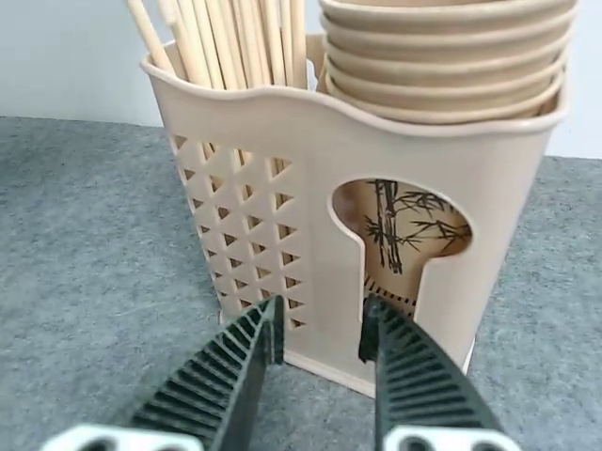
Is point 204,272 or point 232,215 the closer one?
point 232,215

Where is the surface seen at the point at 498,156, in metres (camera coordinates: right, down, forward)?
(0.050, -0.019, 0.115)

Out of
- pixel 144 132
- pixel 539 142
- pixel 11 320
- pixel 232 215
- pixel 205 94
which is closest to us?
pixel 539 142

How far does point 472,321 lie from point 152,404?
130 mm

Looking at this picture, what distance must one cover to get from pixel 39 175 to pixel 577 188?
0.48 m

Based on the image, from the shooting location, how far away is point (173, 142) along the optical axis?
175mm

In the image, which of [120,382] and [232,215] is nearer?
[232,215]

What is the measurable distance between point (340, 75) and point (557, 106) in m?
0.06

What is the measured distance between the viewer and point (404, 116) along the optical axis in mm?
120

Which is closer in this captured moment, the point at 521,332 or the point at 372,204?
the point at 372,204

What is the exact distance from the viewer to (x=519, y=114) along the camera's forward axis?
4.63 inches

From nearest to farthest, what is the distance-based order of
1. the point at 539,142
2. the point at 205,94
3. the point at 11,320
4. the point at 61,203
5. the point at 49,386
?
the point at 539,142 → the point at 205,94 → the point at 49,386 → the point at 11,320 → the point at 61,203

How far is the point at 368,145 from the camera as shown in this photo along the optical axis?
0.427ft

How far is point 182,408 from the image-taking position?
0.274 feet

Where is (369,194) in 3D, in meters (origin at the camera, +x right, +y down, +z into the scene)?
(0.021, -0.012, 0.152)

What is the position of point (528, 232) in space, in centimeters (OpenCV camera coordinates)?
(16.1, 0.5, 31.6)

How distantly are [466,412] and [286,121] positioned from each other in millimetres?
98

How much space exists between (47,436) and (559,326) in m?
0.28

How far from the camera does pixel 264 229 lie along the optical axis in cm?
18.1

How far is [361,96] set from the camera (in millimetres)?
124

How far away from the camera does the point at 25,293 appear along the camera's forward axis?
0.28 metres

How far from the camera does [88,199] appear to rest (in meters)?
0.37

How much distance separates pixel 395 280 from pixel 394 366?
78mm
